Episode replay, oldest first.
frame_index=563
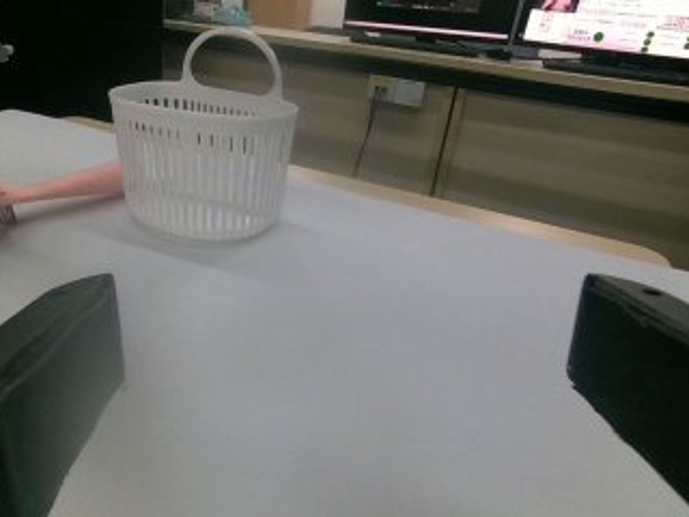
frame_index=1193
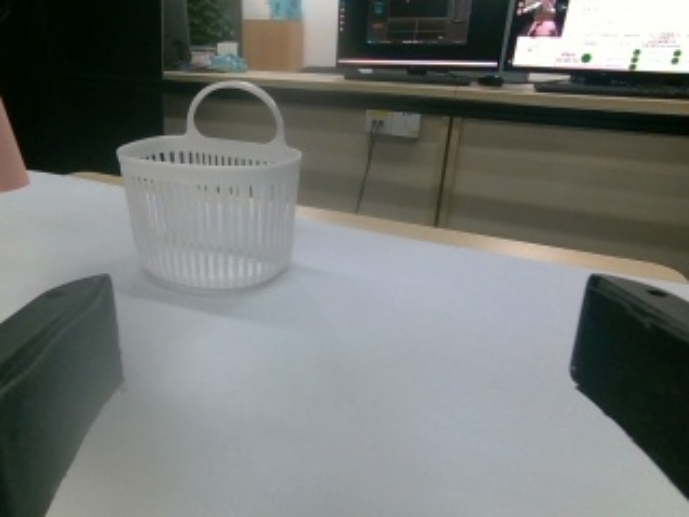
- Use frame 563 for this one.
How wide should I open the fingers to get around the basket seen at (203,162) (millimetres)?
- 128mm.
